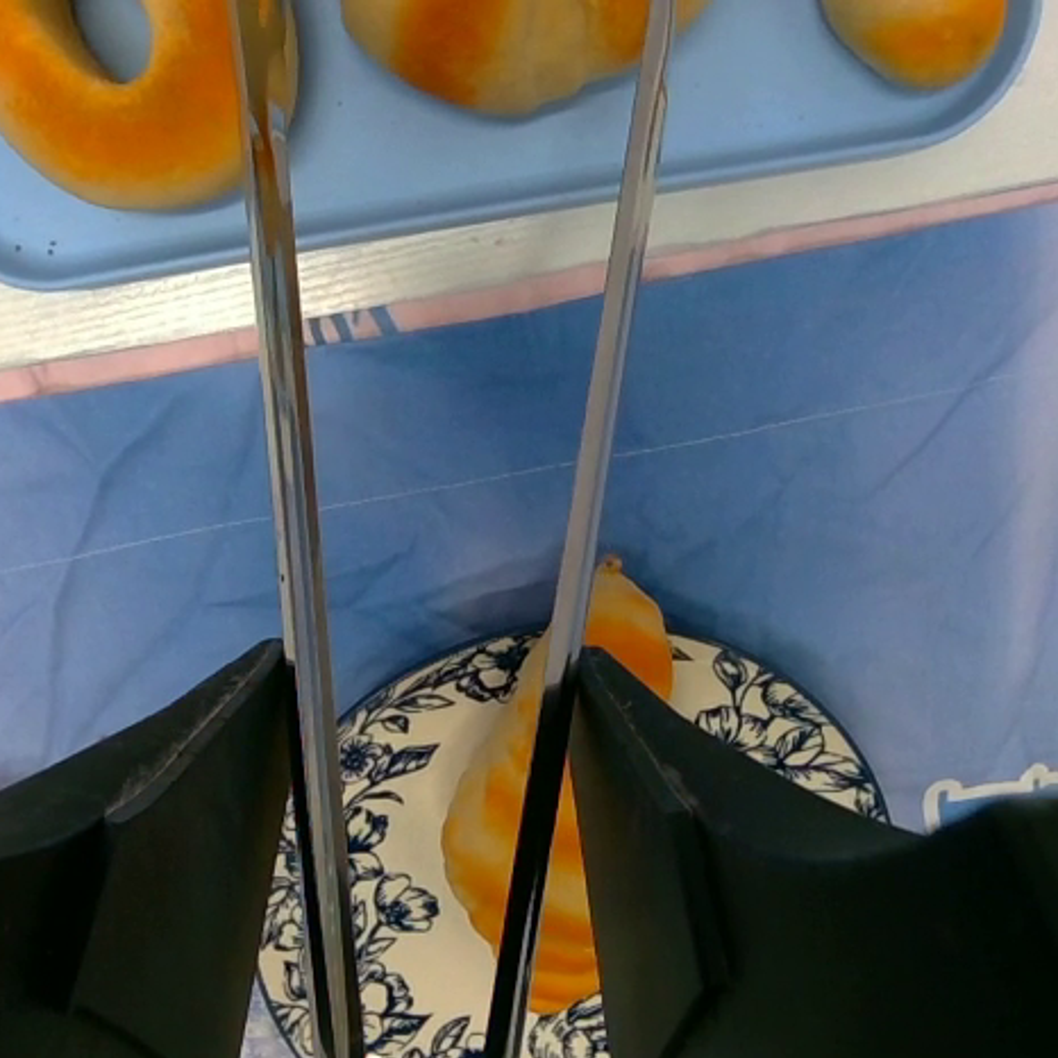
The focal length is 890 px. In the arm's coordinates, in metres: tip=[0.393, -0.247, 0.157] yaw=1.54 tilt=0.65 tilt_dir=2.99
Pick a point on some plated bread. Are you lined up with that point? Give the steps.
Plated bread: at (482, 829)
Spot straight below the gripper: (413, 512)
Error right in the picture ≈ 0.018 m
Error up in the picture ≈ -0.086 m
Picture right, in the arm's axes = (cos(yaw), sin(yaw)) = (cos(1.54), sin(1.54)) = (0.031, 1.000)
Picture up, in the arm's axes = (-sin(yaw), cos(yaw)) = (-1.000, 0.031)
Move = error right × picture right + error up × picture up = 0.018 × (0.031, 1.000) + (-0.086) × (-1.000, 0.031) = (0.087, 0.015) m
New position = tip + move = (0.393, -0.247) + (0.087, 0.015) = (0.480, -0.232) m
Distance to move = √(0.087² + 0.015²) = 0.088 m
Lined up (within 0.02 m)? 0.088 ≥ 0.02, so no
